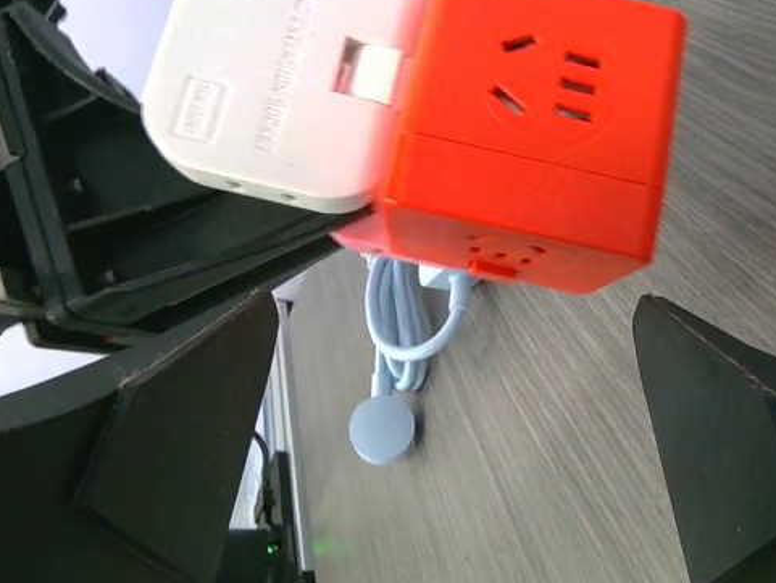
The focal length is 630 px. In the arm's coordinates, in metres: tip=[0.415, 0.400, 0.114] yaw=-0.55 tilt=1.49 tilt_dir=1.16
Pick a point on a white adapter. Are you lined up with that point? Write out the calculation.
White adapter: at (291, 33)
Where the gripper would land if lowered vertically: (721, 377)
Gap right in the picture ≈ 0.011 m, ignoring height (the point only appears left of the landing spot because of the viewpoint)
Gap up in the picture ≈ 0.053 m
Picture right, in the arm's axes = (cos(yaw), sin(yaw)) = (cos(-0.55), sin(-0.55)) = (0.853, -0.523)
Picture up, in the arm's axes = (-sin(yaw), cos(yaw)) = (0.523, 0.853)
Move = gap right × picture right + gap up × picture up = 0.011 × (0.853, -0.523) + 0.053 × (0.523, 0.853) = (0.037, 0.039) m
New position = tip + move = (0.415, 0.400) + (0.037, 0.039) = (0.452, 0.439) m
Length of the move = √(0.037² + 0.039²) = 0.054 m
Lined up (within 0.02 m)? 0.054 ≥ 0.02, so no
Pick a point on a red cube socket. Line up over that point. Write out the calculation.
Red cube socket: at (531, 152)
Where the gripper would land if lowered vertically: (721, 377)
Gap right in the picture ≈ 0.037 m, ignoring height (the point only appears left of the landing spot because of the viewpoint)
Gap up in the picture ≈ 0.020 m
Picture right, in the arm's axes = (cos(yaw), sin(yaw)) = (cos(-0.55), sin(-0.55)) = (0.853, -0.523)
Picture up, in the arm's axes = (-sin(yaw), cos(yaw)) = (0.523, 0.853)
Move = gap right × picture right + gap up × picture up = 0.037 × (0.853, -0.523) + 0.020 × (0.523, 0.853) = (0.042, -0.002) m
New position = tip + move = (0.415, 0.400) + (0.042, -0.002) = (0.457, 0.398) m
Length of the move = √(0.042² + (-0.002)²) = 0.042 m
Lined up already (within 0.02 m)? 0.042 ≥ 0.02, so no
